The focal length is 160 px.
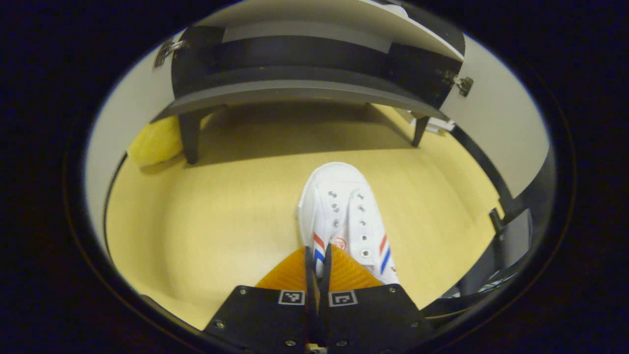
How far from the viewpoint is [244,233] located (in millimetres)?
155

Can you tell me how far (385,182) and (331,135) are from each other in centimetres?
14.5

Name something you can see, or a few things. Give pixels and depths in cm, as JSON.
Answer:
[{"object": "white shoe", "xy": [346, 216], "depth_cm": 14.5}, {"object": "shoe cabinet", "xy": [295, 89], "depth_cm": 13.9}, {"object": "table", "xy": [221, 221], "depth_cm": 15.9}]

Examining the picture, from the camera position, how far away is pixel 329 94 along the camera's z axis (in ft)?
0.497

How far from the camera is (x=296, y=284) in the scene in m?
0.077

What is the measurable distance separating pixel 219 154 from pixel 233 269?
0.666 feet

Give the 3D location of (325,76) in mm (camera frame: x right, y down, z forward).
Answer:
(19, -199, 215)

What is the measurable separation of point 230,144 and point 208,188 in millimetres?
105

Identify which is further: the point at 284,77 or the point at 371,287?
the point at 284,77

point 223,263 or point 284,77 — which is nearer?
point 223,263

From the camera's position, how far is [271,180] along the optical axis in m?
0.211

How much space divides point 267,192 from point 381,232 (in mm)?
146

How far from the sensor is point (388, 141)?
0.316 metres

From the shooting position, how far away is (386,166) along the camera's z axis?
25.7 cm

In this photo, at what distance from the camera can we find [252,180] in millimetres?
207

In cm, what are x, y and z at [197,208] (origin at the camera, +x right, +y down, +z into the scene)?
(-15.6, 4.5, 16.3)

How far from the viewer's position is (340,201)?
0.153 m

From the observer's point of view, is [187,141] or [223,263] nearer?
[223,263]
